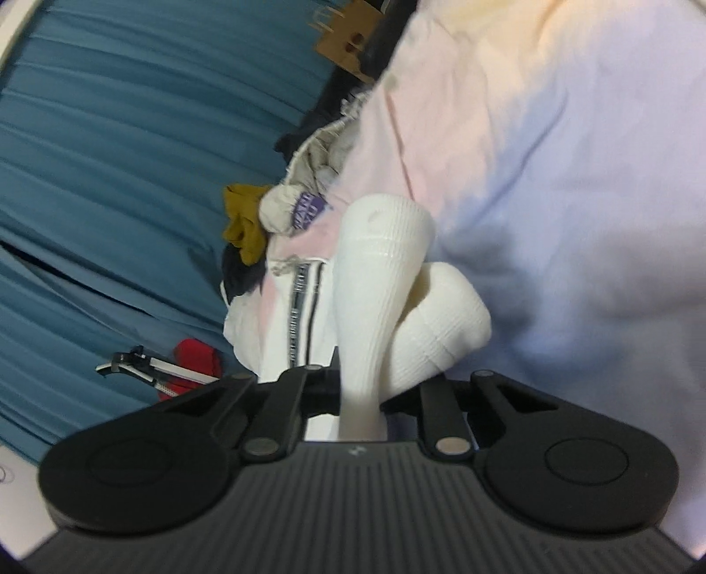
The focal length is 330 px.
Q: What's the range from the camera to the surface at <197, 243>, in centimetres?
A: 124.4cm
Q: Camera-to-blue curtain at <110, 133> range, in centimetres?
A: 99.6cm
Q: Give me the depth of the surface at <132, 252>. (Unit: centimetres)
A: 115.1cm
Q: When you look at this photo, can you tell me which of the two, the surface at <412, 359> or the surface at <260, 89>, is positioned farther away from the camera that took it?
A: The surface at <260, 89>
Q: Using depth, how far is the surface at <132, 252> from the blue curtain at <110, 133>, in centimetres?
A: 54.4cm
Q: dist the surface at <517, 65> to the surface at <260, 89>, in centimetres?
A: 128.9cm
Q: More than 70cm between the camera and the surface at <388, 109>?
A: No
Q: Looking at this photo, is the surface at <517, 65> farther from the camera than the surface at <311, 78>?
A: No
